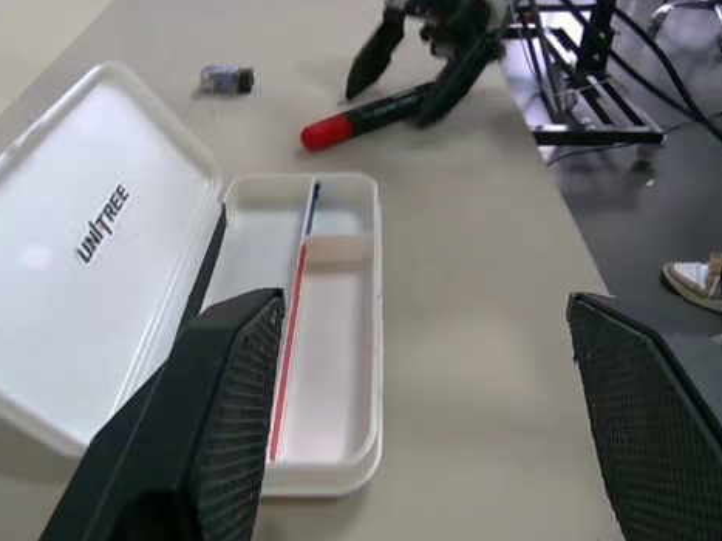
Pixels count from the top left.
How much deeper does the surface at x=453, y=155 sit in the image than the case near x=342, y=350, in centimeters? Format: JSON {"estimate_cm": 13.2}
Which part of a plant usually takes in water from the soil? The roots
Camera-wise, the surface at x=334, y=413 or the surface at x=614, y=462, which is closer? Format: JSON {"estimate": "surface at x=614, y=462"}
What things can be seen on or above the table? An open white case, a red-and-black marker, a small cylindrical object, black gripper parts
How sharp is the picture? The picture is a little soft and grainy, without much fine detail.
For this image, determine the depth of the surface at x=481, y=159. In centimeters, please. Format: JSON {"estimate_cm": 37.7}
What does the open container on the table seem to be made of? It seems to be made of white plastic.
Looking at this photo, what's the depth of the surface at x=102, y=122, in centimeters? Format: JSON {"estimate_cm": 26.4}
